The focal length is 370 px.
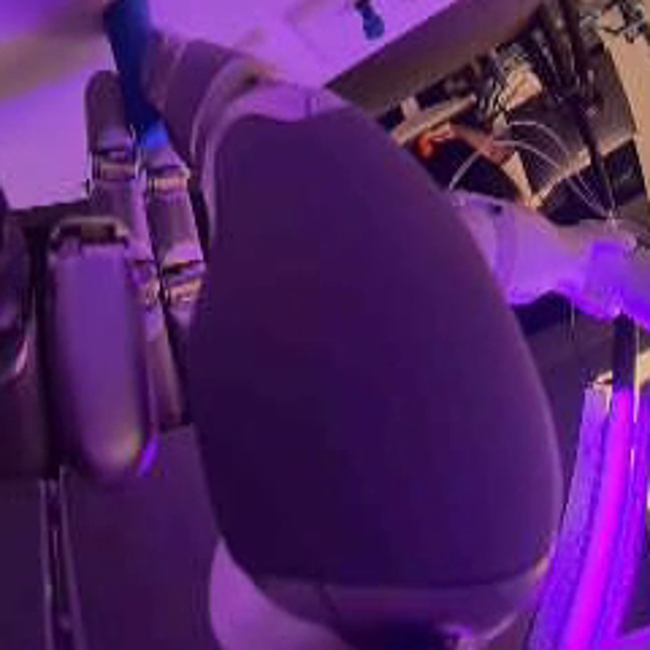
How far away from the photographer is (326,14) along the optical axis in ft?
0.607

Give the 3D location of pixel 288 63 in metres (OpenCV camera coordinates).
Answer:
(-0.021, -0.140, 0.218)

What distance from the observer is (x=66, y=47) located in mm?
98

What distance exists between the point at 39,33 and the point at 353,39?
0.736ft

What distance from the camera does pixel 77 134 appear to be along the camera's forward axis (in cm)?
16.0

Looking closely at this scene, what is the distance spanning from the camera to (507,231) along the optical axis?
1.497 feet

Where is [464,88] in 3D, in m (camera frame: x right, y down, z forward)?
(0.636, -0.766, 1.388)

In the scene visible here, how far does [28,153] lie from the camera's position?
145mm

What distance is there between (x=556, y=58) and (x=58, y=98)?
0.757 metres

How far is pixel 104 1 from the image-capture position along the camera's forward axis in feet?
0.294

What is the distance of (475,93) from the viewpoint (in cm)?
135.0

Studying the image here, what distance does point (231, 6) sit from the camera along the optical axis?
13.4 centimetres

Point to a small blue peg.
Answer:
[125, 31]
